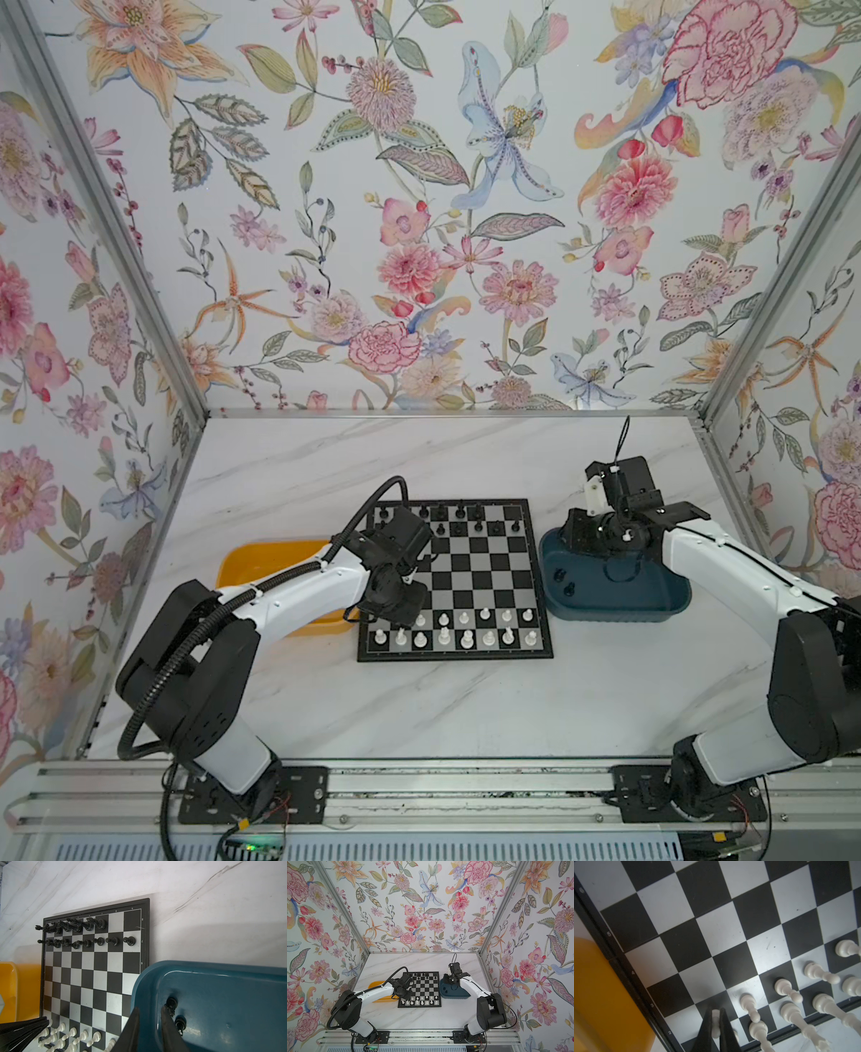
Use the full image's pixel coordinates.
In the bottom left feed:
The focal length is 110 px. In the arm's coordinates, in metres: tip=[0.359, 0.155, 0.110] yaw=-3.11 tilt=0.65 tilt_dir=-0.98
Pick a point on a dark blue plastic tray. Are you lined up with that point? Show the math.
Dark blue plastic tray: pixel (232, 993)
Spot straight below the gripper: (168, 986)
Error right in the image ≈ 0.089 m
Error up in the image ≈ -0.001 m
Image right, in the arm's axes = (cos(yaw), sin(yaw)) = (cos(-3.11), sin(-3.11)) = (-1.000, -0.032)
Image up, in the arm's axes = (-sin(yaw), cos(yaw)) = (0.032, -1.000)
Move = error right × image right + error up × image up = 0.089 × (-1.000, -0.032) + (-0.001) × (0.032, -1.000) = (-0.089, -0.002) m
New position = tip + move = (0.359, 0.155) + (-0.089, -0.002) = (0.270, 0.153) m
Length of the move = √((-0.089)² + (-0.002)²) = 0.089 m
Lined up (within 0.02 m)? 0.089 ≥ 0.02, so no
